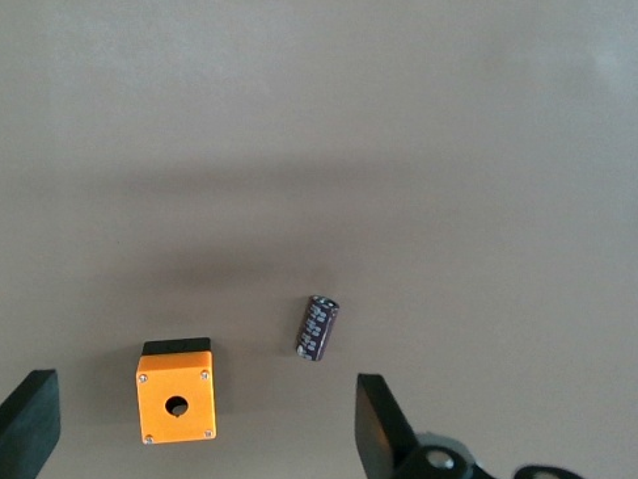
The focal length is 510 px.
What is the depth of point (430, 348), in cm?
57.0
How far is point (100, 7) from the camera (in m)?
0.467
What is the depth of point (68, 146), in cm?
49.1
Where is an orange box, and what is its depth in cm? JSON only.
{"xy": [173, 379], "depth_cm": 48.6}
